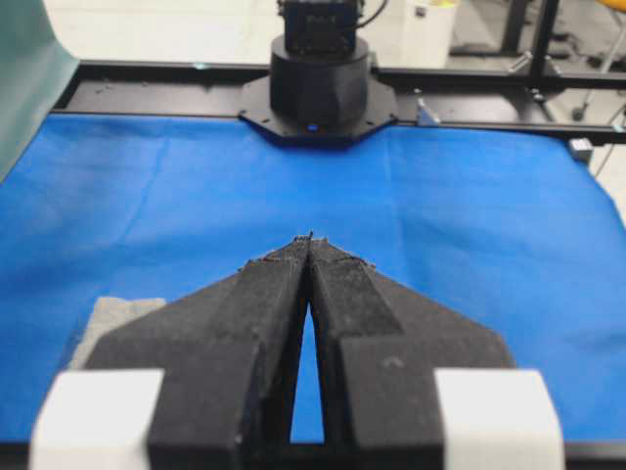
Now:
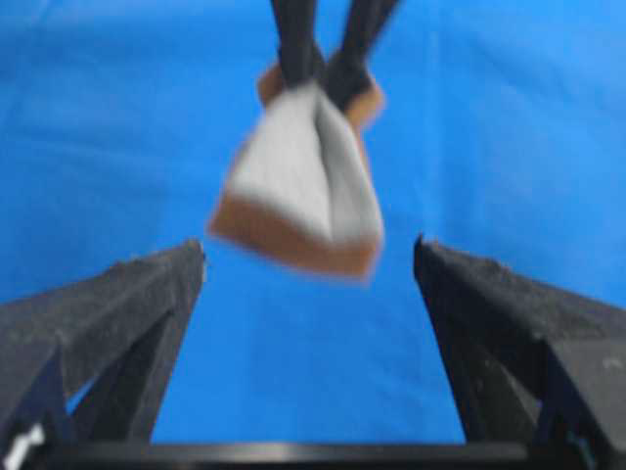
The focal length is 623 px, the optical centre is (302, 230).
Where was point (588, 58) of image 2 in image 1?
[510, 225]
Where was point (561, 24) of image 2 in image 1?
[487, 207]
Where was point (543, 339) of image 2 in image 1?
on the gripper
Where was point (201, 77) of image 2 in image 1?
[226, 265]
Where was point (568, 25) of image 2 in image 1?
[492, 207]
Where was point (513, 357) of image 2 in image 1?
on the gripper
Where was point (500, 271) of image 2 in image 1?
on the gripper
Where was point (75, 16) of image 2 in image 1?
[134, 236]
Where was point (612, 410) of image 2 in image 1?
on the gripper
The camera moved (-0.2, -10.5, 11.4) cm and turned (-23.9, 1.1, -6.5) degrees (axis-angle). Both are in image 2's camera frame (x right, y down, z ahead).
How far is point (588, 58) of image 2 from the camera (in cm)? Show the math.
Same point in image 1: (510, 225)
Lens distortion: small
With the camera's turn undone = (510, 225) rotated by (23.9, -1.1, 6.5) degrees = (529, -24)
Parallax in y = -24 - 58 = -82 px
Pixels from centre = -24 - 230 = -254 px
Depth = (focal length × move down - pixels from centre × move ahead) / parallax = (623 × (-10.5) - (-254) × 11.4) / (-82) = (-6541.5 - (-2895.6)) / (-82) = -3645.9 / (-82) = 44.5 cm
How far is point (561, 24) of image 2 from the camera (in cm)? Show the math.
Same point in image 1: (487, 207)
Lens distortion: small
With the camera's turn undone = (487, 207) rotated by (23.9, -1.1, 6.5) degrees = (510, -48)
Parallax in y = -48 - 24 = -72 px
Pixels from centre = -48 - 230 = -278 px
Depth = (focal length × move down - pixels from centre × move ahead) / parallax = (623 × (-10.5) - (-278) × 11.4) / (-72) = (-6541.5 - (-3169.2)) / (-72) = -3372.3 / (-72) = 46.8 cm
